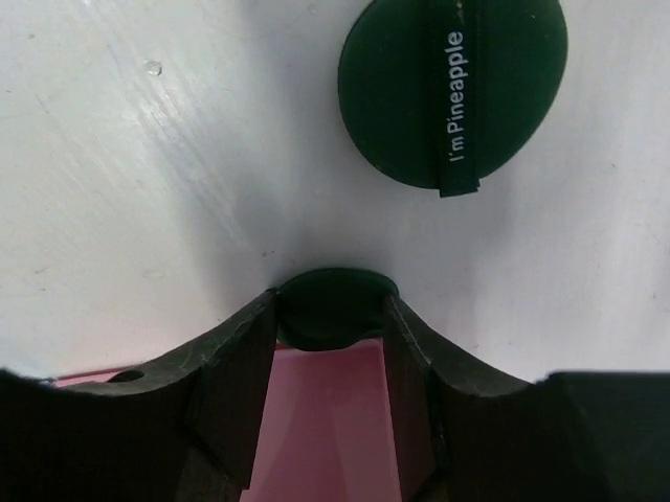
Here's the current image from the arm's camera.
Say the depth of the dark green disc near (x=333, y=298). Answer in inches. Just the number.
5.6
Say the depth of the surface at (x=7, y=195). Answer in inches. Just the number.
4.5
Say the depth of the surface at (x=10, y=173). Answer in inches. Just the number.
4.3
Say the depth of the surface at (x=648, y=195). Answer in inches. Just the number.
4.9
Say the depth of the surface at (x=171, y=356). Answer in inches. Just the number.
3.4
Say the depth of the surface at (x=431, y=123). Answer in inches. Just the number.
3.7
